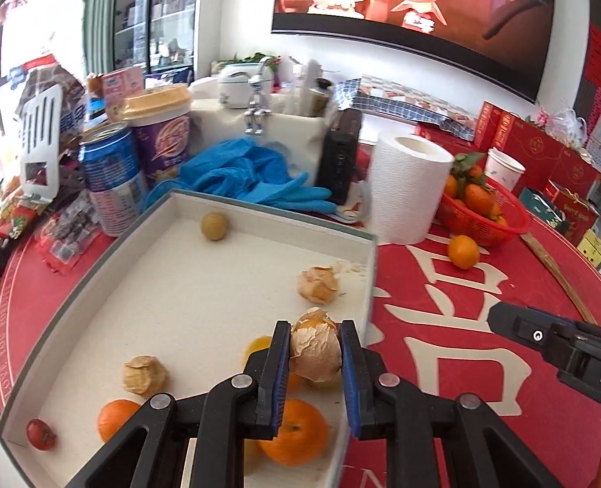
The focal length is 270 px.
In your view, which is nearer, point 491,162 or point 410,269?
point 410,269

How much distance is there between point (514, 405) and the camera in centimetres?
13.5

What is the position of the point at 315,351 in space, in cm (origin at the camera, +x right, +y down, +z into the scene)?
(0.5, 4.1, 9.8)

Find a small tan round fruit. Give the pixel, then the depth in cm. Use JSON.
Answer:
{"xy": [213, 226], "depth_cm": 23.7}

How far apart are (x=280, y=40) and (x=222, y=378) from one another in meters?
2.011

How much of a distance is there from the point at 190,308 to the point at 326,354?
0.435 feet

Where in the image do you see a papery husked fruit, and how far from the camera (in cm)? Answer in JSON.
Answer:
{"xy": [316, 351], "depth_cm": 9.8}

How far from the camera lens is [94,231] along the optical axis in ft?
0.802

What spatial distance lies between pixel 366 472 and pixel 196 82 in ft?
1.450

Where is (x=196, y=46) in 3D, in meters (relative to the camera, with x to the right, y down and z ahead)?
(-0.720, -1.354, 1.371)

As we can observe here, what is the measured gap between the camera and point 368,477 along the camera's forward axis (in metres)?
0.110

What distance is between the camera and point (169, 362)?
0.155m

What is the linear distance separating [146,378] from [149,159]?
21.8 cm

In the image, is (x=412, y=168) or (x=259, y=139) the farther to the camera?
(x=259, y=139)

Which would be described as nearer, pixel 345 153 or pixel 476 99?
pixel 345 153

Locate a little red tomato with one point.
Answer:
(41, 434)

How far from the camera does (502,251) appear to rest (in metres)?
0.282

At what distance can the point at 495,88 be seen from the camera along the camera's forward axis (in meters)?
1.256

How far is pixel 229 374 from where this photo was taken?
15.5cm

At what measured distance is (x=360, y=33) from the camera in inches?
51.34

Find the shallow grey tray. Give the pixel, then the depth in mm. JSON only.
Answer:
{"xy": [100, 278], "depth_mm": 179}
